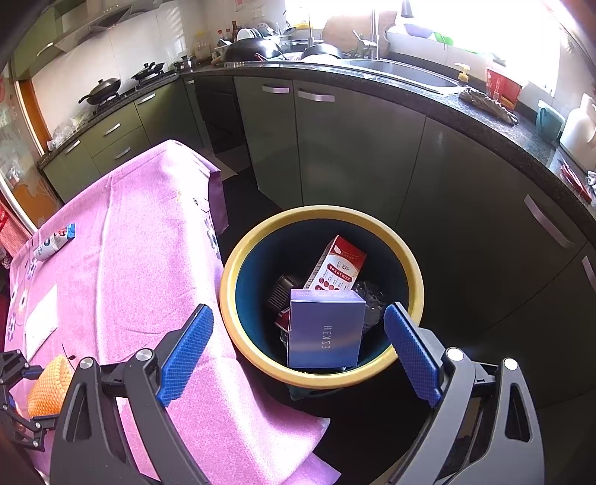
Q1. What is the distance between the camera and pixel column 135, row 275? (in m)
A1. 0.216 metres

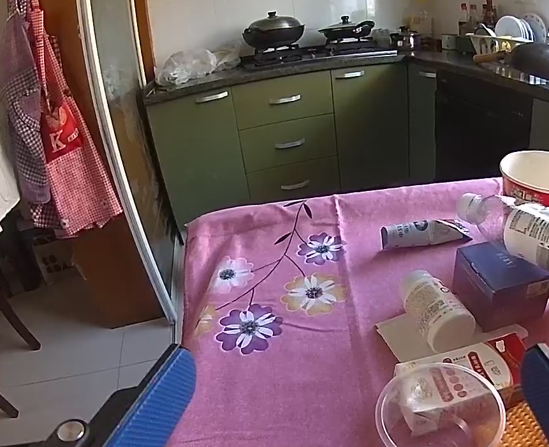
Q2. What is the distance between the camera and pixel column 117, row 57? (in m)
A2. 1.397 metres

